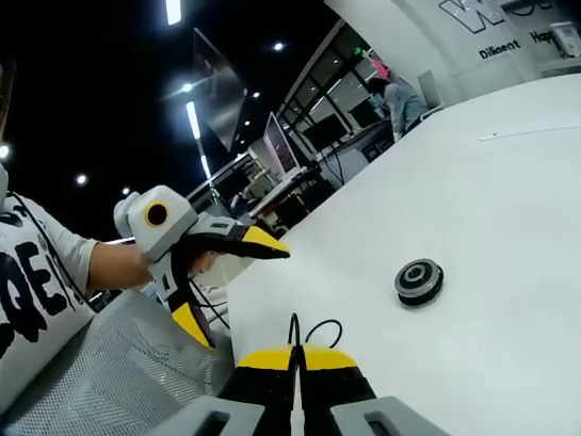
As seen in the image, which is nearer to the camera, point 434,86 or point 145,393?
point 145,393

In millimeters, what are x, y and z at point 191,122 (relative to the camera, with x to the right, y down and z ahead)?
(-1510, -1506, 3015)

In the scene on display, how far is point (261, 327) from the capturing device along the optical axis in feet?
0.948

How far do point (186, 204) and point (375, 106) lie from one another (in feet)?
8.642

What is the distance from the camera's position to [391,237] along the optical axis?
27.7cm

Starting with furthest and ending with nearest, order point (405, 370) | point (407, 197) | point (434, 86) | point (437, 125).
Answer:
point (434, 86) → point (437, 125) → point (407, 197) → point (405, 370)

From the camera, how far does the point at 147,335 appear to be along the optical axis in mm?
221

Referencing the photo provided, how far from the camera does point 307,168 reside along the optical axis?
32.31 inches

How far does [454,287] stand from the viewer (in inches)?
5.59

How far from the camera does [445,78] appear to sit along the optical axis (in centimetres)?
142.4

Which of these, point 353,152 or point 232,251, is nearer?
point 232,251

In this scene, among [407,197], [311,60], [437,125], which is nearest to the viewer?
[407,197]

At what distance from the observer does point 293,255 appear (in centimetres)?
46.6

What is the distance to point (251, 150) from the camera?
5035mm

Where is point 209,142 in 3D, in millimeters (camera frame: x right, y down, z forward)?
(-1595, -1528, 4108)

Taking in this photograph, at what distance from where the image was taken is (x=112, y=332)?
0.188m

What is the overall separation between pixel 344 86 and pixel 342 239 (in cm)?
392.6

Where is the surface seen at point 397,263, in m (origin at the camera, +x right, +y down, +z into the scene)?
(0.116, 0.048, 0.223)

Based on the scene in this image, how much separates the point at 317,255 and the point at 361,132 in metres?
2.226

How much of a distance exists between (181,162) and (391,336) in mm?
4831

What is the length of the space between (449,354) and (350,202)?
443 mm

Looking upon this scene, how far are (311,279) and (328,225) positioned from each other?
7.27 inches

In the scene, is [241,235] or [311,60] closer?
[241,235]
